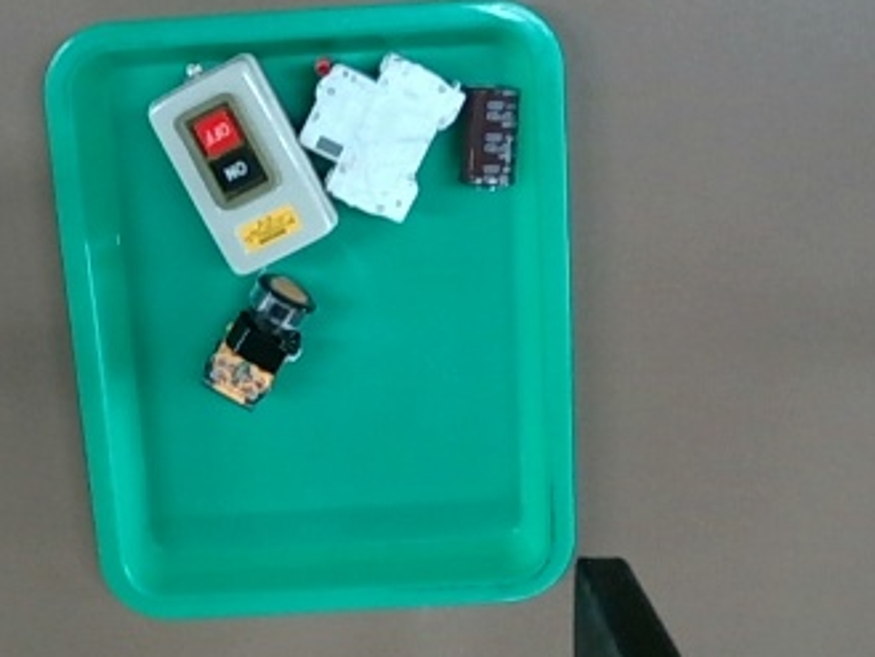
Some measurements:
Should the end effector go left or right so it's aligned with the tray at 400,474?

Right

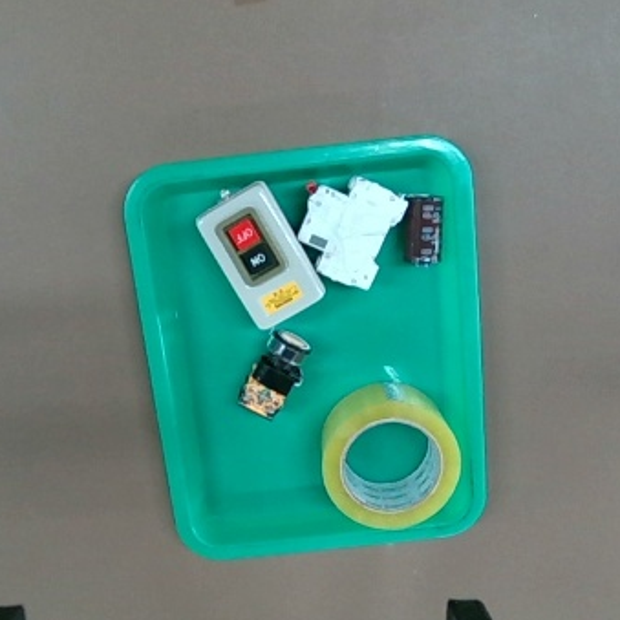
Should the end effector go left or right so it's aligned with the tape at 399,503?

Right

